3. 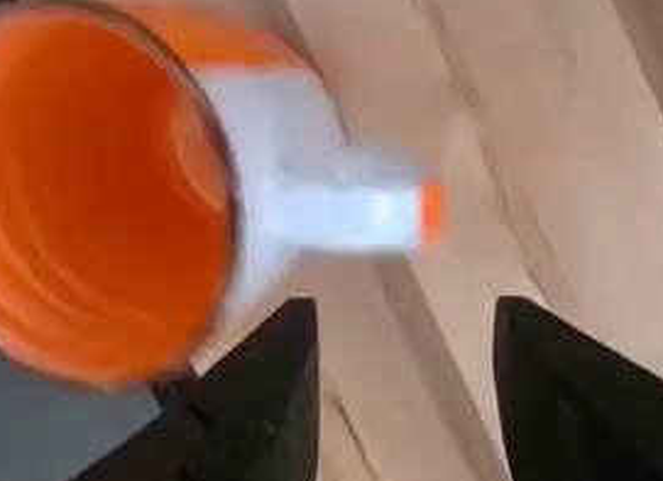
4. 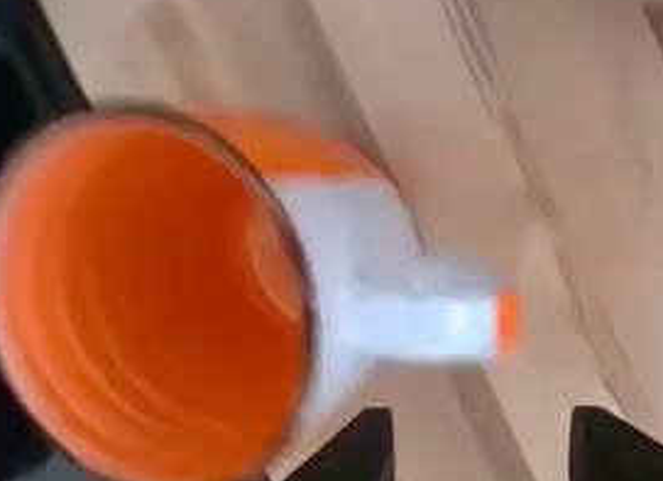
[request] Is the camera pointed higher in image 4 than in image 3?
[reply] Yes.
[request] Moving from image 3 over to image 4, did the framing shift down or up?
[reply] Up.
